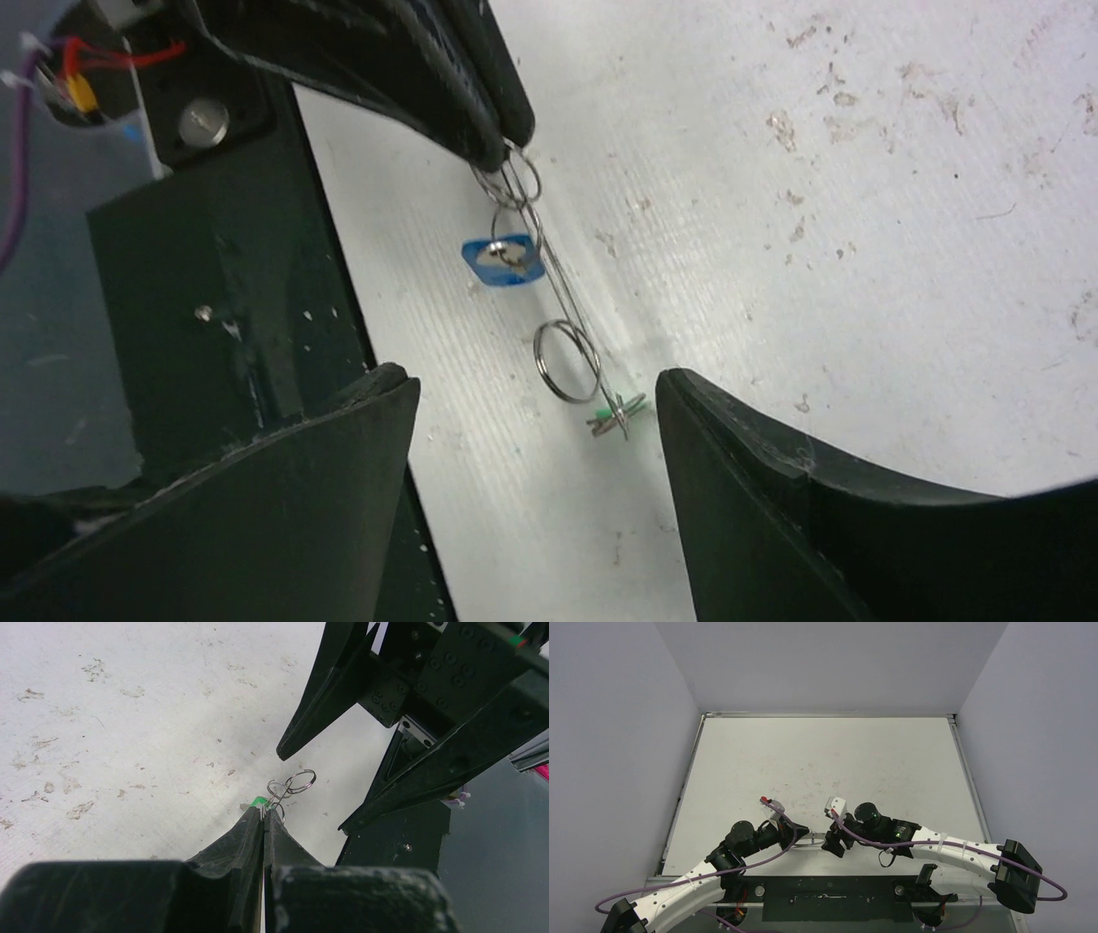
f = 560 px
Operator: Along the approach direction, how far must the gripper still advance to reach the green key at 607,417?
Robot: 1.8 inches.
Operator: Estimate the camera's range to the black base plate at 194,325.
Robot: 11.7 inches.
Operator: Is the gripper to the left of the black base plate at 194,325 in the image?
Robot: No.
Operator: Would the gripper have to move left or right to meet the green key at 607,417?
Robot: Right.
